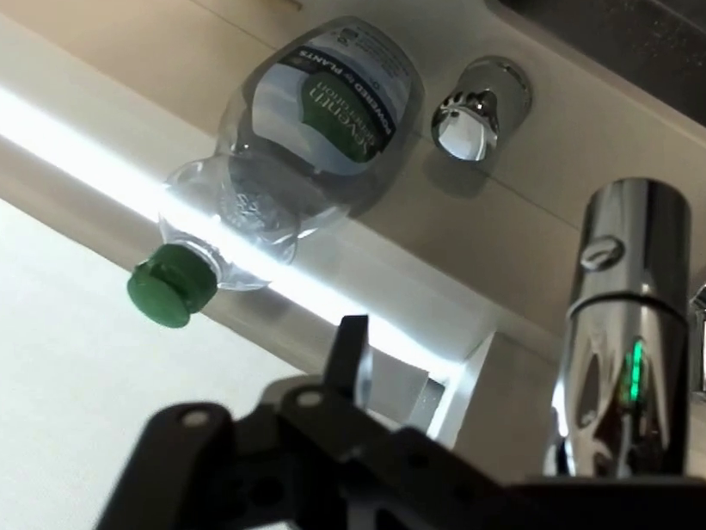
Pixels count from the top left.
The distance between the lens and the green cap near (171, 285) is 25.7cm.
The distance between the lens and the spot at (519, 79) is 36.5cm.
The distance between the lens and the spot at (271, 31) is 42.4cm.
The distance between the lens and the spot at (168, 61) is 39.9cm.
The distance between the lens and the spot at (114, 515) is 8.9cm.
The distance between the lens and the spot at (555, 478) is 9.6cm.
